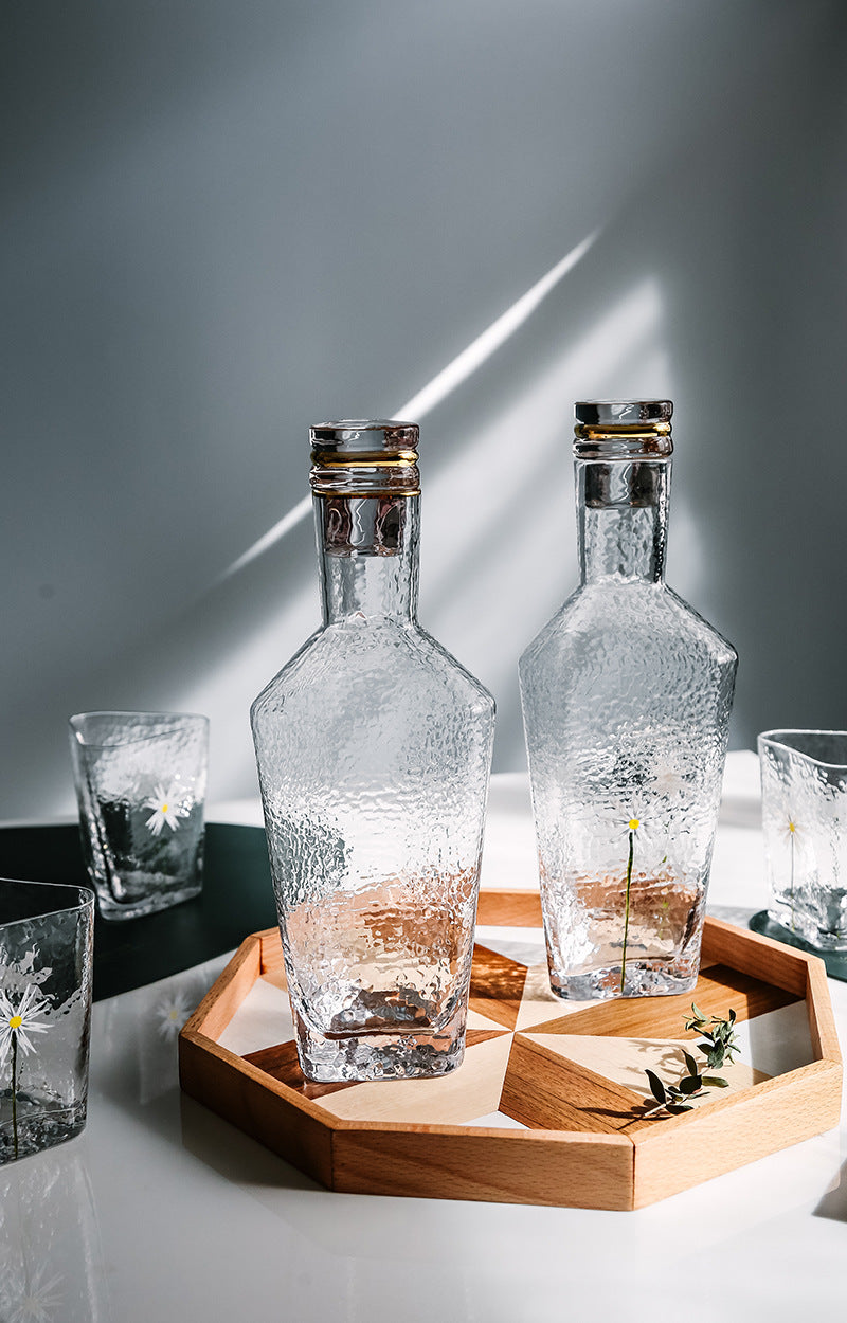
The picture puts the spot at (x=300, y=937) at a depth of seventy-two centimetres.
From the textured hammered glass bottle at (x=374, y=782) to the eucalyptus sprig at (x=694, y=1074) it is seventeen centimetres.
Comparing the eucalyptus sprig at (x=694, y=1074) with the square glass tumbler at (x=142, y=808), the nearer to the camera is the eucalyptus sprig.
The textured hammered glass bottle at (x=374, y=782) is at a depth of seventy-one centimetres.
